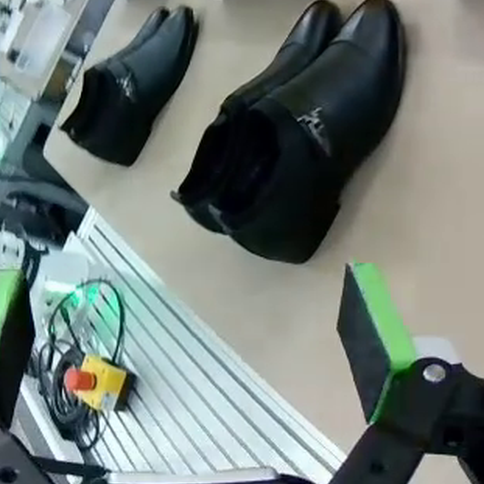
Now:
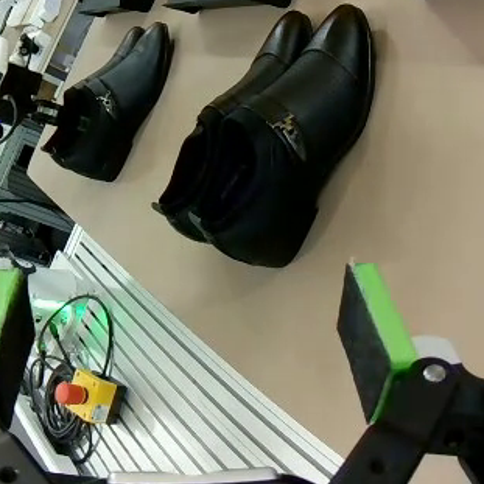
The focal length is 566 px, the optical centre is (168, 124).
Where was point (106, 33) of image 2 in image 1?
[128, 13]
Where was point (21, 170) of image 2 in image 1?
[37, 149]
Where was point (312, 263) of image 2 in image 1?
[331, 260]
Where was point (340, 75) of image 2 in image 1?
[368, 68]
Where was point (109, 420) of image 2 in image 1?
[117, 408]
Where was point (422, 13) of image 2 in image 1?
[455, 8]
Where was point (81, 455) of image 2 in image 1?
[87, 442]
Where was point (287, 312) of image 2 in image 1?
[304, 309]
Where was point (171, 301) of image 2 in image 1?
[186, 291]
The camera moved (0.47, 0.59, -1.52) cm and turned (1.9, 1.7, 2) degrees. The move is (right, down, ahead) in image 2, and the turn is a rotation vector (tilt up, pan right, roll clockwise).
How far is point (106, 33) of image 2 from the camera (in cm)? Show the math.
Match in image 1: (128, 13)
Lens distortion: small
Without the rotation = (128, 13) rotated by (-1.9, -1.7, -2) degrees = (108, 34)
Disparity in x = 108 - 106 = 2 px, too small to triangulate
Depth by eye ~ 117.5 cm
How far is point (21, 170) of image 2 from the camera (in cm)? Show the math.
Match in image 1: (37, 149)
Lens distortion: small
Without the rotation = (37, 149) rotated by (-1.9, -1.7, -2) degrees = (20, 173)
Disparity in y = 173 - 170 = 3 px, too small to triangulate
Depth by eye ~ 225.8 cm
